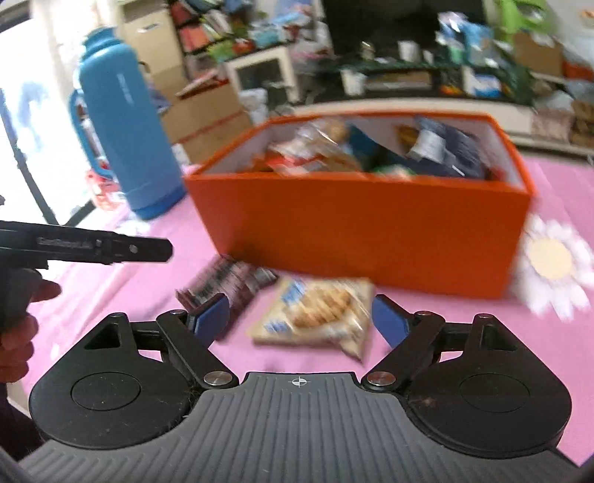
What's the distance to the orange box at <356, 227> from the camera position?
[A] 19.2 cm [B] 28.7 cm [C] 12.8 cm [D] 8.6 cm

A

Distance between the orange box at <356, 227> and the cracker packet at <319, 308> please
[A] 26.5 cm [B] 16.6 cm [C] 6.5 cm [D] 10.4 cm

C

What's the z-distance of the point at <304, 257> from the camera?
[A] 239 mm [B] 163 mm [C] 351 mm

A

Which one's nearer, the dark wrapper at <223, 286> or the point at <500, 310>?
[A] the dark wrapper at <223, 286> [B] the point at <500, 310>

B

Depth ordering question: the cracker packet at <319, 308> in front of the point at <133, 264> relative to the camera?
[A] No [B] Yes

B

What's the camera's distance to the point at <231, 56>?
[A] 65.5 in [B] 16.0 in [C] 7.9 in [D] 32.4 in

A

